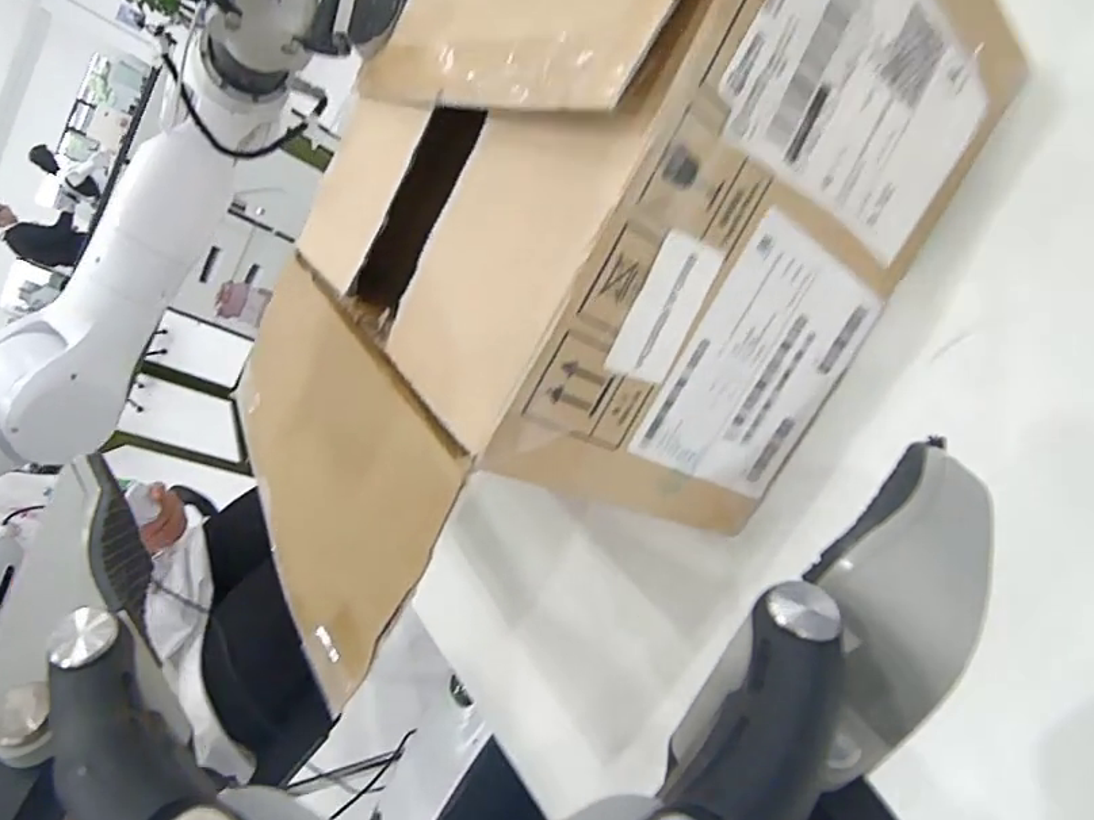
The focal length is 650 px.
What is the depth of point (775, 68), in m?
0.20
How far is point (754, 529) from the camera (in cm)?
30.2
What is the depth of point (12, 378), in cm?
52.5
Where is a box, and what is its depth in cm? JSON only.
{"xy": [677, 98], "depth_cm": 19.3}
